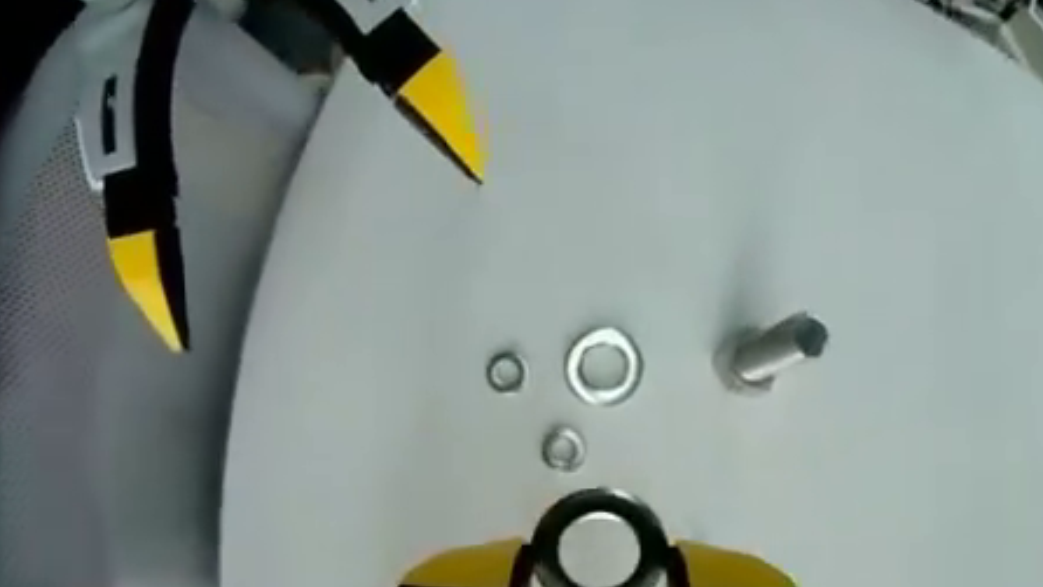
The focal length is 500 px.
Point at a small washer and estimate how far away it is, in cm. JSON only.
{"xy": [602, 337], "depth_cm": 23.0}
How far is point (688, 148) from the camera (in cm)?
25.7
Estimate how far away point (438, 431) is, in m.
0.218
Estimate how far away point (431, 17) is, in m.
0.270
